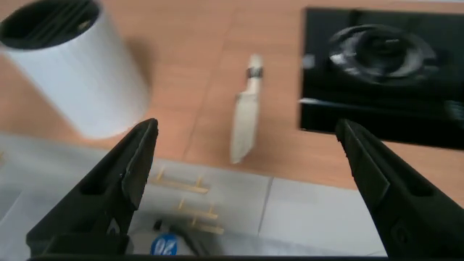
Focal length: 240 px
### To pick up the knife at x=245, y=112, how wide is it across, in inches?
About 1.7 in across.

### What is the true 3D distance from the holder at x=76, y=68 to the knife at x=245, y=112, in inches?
About 10.9 in, straight-line.

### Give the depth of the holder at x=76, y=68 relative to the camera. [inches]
About 13.2 in from the camera.

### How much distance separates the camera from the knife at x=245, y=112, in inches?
17.8 in.

